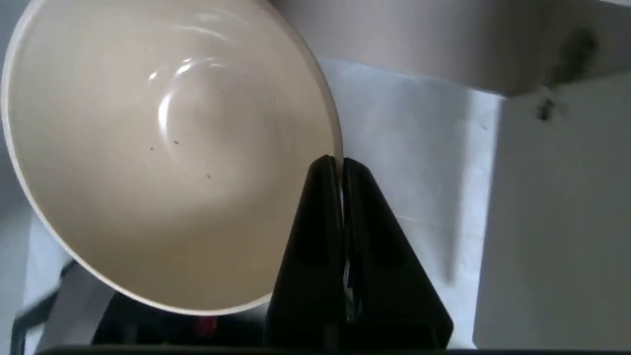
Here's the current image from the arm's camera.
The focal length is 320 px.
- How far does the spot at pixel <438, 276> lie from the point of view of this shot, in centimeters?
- 68.6 cm
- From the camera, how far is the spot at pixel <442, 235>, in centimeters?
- 66.4 cm
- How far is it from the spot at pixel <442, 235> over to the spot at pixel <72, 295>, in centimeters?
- 63.8 cm
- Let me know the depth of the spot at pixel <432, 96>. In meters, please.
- 0.614 m
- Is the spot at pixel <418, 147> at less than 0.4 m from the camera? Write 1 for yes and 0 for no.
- 0
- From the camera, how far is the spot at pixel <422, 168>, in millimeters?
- 641 mm
